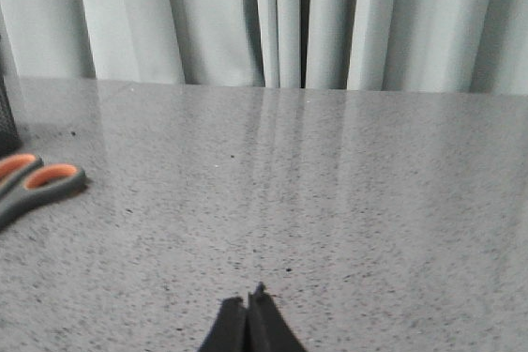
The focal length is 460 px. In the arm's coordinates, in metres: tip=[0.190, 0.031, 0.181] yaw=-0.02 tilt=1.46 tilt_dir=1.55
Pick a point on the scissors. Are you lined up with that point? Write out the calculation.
Scissors: at (5, 193)
Where the gripper would land, going straight down: below the image
Gap right in the image ~ -0.171 m
Gap up in the image ~ 0.207 m
Image right, in the arm's axes = (cos(yaw), sin(yaw)) = (cos(-0.02), sin(-0.02)) = (1.000, -0.020)
Image up, in the arm's axes = (-sin(yaw), cos(yaw)) = (0.020, 1.000)
Move = gap right * image right + gap up * image up = -0.171 * (1.000, -0.020) + 0.207 * (0.020, 1.000) = (-0.167, 0.210) m
Target = tip + move = (0.190, 0.031) + (-0.167, 0.210) = (0.023, 0.241) m
Length of the move = sqrt((-0.167)**2 + 0.210**2) = 0.268 m
Lined up (within 0.02 m)? 0.268 >= 0.02, so no
